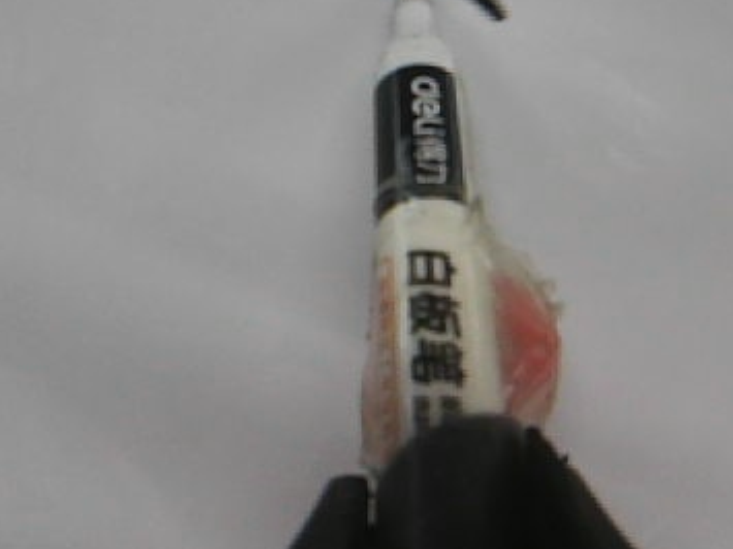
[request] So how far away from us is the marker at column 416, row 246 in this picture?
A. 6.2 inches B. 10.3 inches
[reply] A
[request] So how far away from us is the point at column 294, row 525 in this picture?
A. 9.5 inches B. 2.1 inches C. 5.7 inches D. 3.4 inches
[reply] A
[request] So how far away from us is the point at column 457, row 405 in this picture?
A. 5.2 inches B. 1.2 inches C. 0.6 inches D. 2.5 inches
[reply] A
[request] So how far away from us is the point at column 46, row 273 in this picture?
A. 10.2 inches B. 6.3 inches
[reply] A
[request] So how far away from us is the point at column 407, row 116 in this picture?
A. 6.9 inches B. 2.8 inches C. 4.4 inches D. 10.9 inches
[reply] A
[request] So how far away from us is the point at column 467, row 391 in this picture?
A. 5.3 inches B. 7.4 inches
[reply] A
